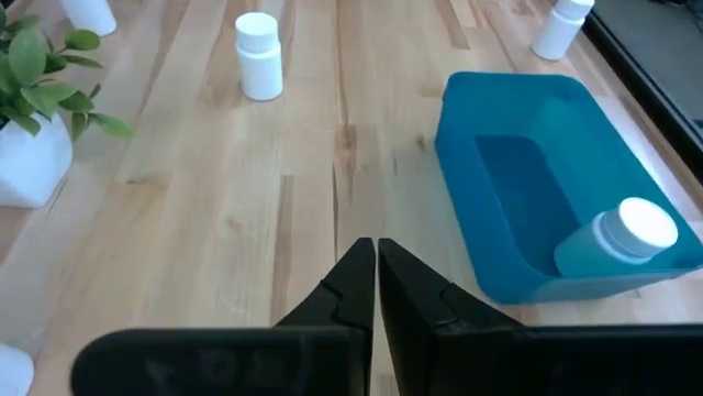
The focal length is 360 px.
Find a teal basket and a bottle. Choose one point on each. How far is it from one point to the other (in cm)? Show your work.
Teal basket: pixel (543, 168), depth ≈ 33.7 cm
Bottle: pixel (257, 25), depth ≈ 30.4 cm
Difference in the image plane ≈ 28.8 cm
Depth difference = 33.7 − 30.4 = 3.3 cm
Straight-line distance = √(difference in the image plane² + depth difference²) = √(28.8² + 3.3²) = 29.0 cm
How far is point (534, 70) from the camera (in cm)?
43.3
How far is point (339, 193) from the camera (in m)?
0.298
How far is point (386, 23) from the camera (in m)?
0.459
